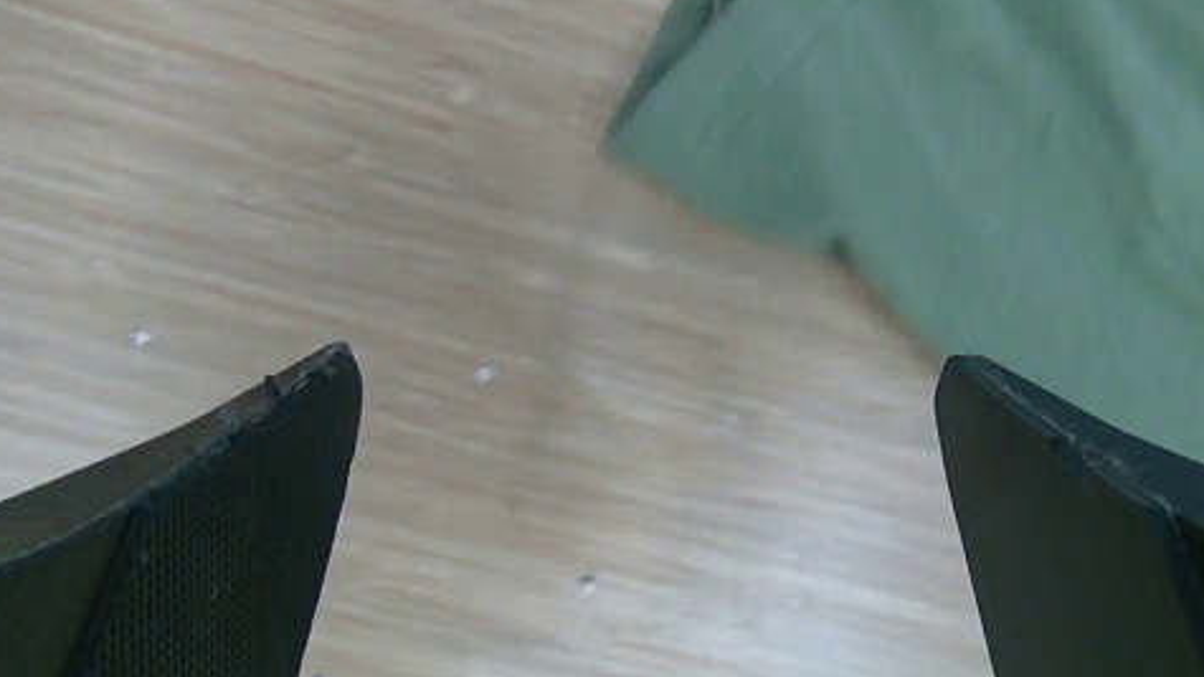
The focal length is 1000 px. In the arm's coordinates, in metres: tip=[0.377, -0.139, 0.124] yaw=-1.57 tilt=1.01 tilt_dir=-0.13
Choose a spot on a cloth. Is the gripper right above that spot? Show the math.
Cloth: at (1045, 36)
Spot straight below the gripper: (573, 378)
Error right in the image ≈ 0.135 m
Error up in the image ≈ 0.099 m
Image right, in the arm's axes = (cos(yaw), sin(yaw)) = (cos(-1.57), sin(-1.57)) = (0.001, -1.000)
Image up, in the arm's axes = (-sin(yaw), cos(yaw)) = (1.000, 0.001)
Move = error right × image right + error up × image up = 0.135 × (0.001, -1.000) + 0.099 × (1.000, 0.001) = (0.099, -0.135) m
Goal = tip + move = (0.377, -0.139) + (0.099, -0.135) = (0.476, -0.274) m
Distance to move = √(0.099² + (-0.135)²) = 0.167 m
Lined up (within 0.02 m)? 0.167 ≥ 0.02, so no
